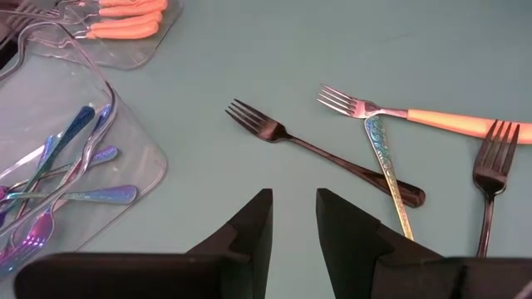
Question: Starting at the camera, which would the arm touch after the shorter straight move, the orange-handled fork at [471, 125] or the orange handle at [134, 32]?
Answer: the orange-handled fork

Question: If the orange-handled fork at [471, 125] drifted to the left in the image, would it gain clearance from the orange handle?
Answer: no

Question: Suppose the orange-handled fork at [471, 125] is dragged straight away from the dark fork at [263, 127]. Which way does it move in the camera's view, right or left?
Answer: right

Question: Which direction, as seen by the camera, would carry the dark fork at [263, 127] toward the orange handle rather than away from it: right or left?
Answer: left

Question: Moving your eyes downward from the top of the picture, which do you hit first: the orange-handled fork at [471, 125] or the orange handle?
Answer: the orange handle

